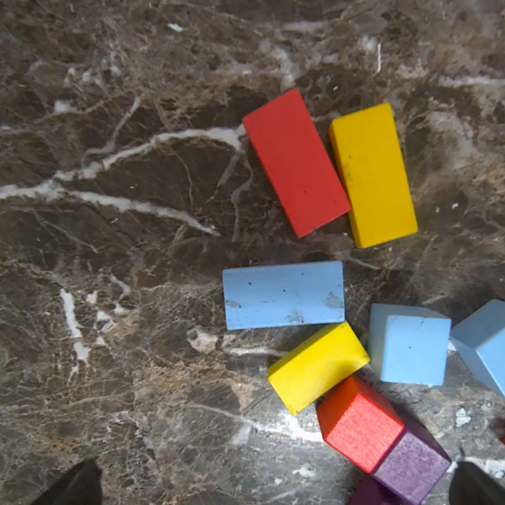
Which arrow key, right or left, moves a cursor on this image from the yellow bar at (363, 133) toward the light blue bar at (273, 296)?

left

After turning this image a quarter turn clockwise, is the light blue bar at (273, 296) above or below the yellow bar at (363, 133)?

above

With a dark bar growing down from the image's top, would the yellow bar at (363, 133) stay uncovered longer than the light blue bar at (273, 296)?

no

